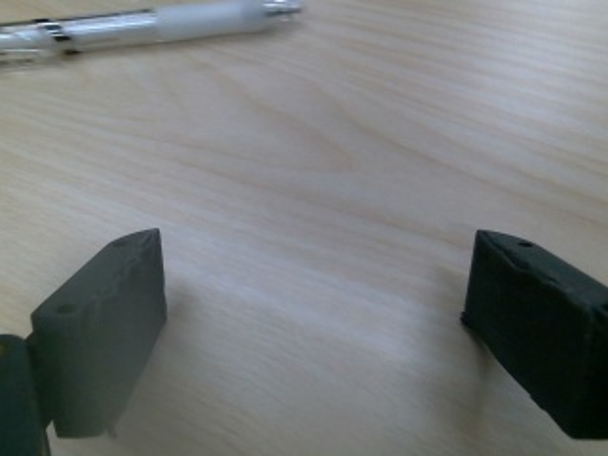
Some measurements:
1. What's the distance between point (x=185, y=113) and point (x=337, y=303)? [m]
The distance is about 0.079 metres.
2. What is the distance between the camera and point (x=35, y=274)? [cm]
The depth is 10.7 centimetres.
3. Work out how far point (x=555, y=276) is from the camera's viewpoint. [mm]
About 71 millimetres from the camera.
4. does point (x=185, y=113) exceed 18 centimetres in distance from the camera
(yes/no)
no
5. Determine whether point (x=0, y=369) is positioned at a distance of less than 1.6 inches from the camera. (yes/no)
no
